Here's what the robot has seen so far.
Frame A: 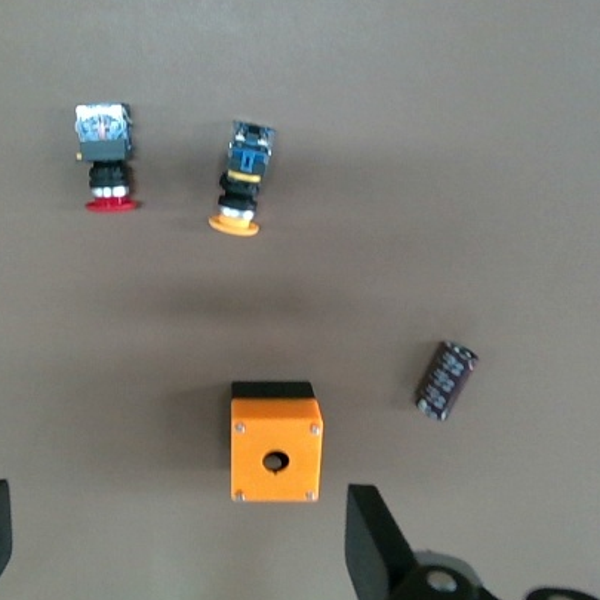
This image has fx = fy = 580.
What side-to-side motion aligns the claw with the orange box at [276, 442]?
It comes to 57 millimeters right.
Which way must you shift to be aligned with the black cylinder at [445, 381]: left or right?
The answer is right.
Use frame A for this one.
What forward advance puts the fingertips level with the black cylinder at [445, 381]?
310 millimeters forward.
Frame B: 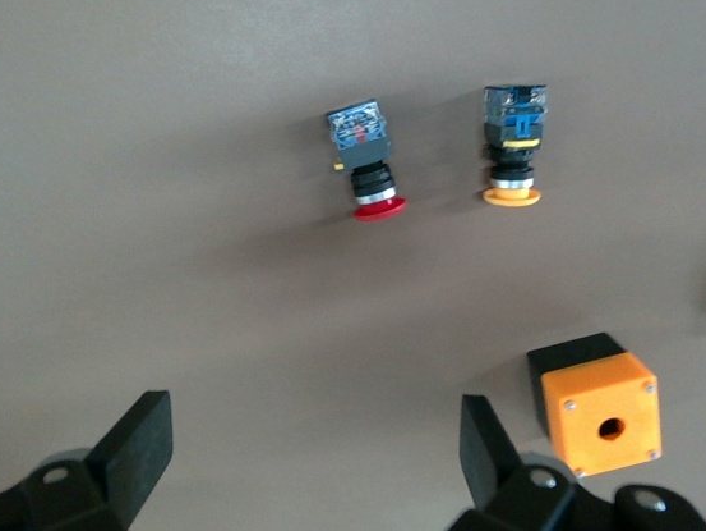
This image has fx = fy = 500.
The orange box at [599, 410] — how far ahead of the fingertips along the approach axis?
That'd be 186 millimeters.
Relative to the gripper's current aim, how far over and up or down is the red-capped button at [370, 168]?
24 millimeters right and 79 millimeters up, roughly.
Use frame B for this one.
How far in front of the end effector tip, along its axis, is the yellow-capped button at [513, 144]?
The yellow-capped button at [513, 144]: 171 millimeters.
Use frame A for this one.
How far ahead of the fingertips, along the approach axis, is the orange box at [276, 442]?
282 millimeters in the pointing direction.
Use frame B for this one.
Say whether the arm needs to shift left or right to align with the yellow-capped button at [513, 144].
Looks like right.
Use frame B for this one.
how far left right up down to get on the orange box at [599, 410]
195 millimeters right and 98 millimeters down to line up with the orange box at [599, 410].
